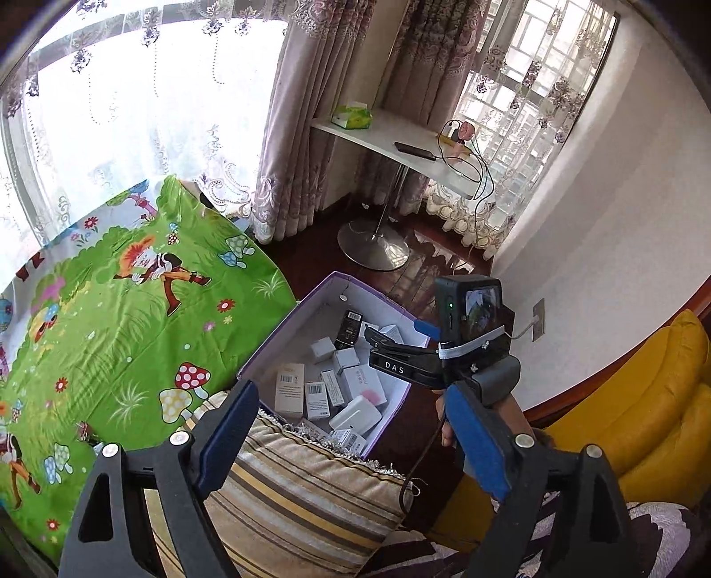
Question: Guess how far point (209, 178) is from the lens.
Answer: ~88.5 centimeters.

Question: Depth to point (462, 183), please.
Answer: ~84.5 centimeters.

Question: Estimate the camera's range to the striped cushion located at (293, 485).
Answer: ~24.4 centimeters.

Question: Which of point (213, 256) or point (547, 158) is the shorter distance from the camera?
Answer: Point (213, 256).

Question: Which one is closer to the lens, point (130, 269) or point (361, 268), in this image?
Answer: Point (130, 269).

